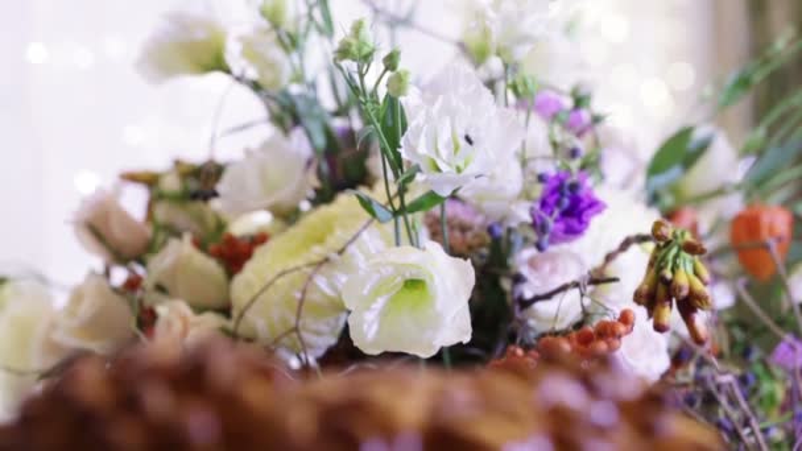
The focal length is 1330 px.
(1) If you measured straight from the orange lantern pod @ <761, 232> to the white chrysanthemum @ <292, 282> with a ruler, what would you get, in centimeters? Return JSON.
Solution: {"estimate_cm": 34.6}
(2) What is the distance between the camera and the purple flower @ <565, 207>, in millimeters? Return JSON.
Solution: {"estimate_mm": 753}
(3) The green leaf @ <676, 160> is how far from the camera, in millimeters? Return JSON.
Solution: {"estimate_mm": 931}
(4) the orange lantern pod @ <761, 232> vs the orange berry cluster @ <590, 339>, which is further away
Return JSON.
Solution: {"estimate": "orange lantern pod"}
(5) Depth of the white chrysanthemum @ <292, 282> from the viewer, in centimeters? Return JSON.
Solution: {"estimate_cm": 76.6}
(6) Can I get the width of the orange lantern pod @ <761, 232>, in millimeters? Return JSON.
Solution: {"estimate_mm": 42}
